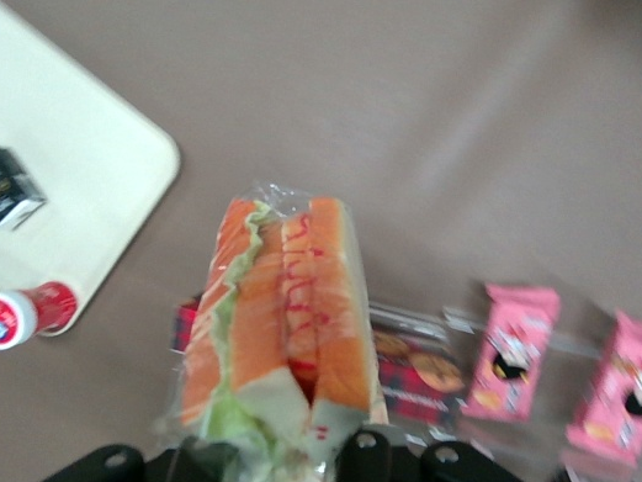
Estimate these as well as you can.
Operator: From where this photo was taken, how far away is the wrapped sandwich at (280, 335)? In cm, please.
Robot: 12.4 cm
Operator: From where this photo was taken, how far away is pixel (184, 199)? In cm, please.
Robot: 50.7 cm
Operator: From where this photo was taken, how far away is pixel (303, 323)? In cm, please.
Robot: 12.8 cm
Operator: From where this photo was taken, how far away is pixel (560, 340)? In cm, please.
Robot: 46.0 cm
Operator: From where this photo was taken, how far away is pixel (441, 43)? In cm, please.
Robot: 45.8 cm
